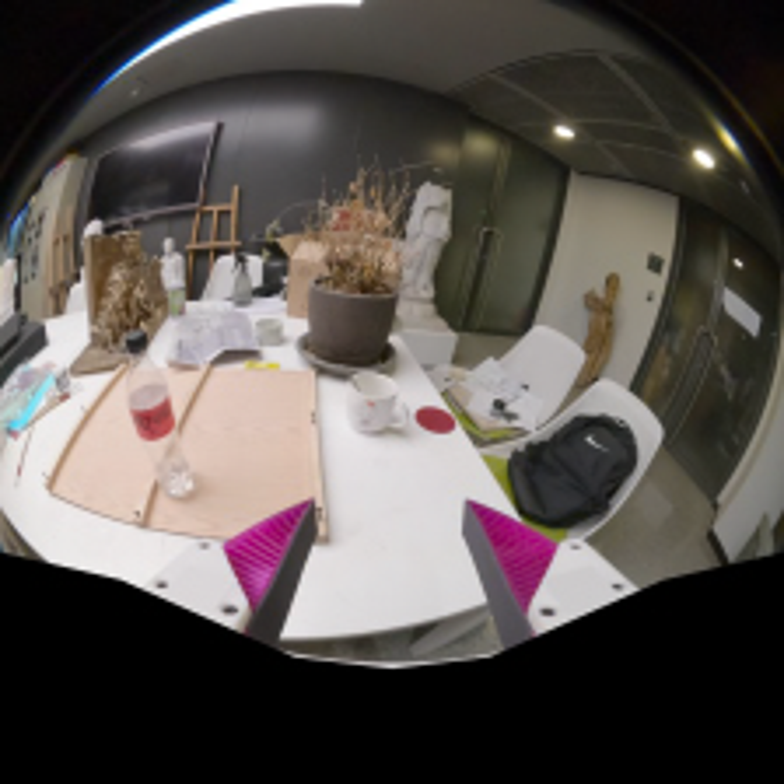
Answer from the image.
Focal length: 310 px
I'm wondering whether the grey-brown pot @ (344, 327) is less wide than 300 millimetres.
yes

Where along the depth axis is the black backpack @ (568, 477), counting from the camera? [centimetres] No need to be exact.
approximately 80 centimetres

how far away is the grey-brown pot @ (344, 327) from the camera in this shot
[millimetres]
approximately 681 millimetres

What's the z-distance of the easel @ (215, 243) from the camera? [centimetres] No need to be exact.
approximately 200 centimetres

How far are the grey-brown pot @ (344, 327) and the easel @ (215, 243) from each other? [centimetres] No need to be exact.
approximately 219 centimetres

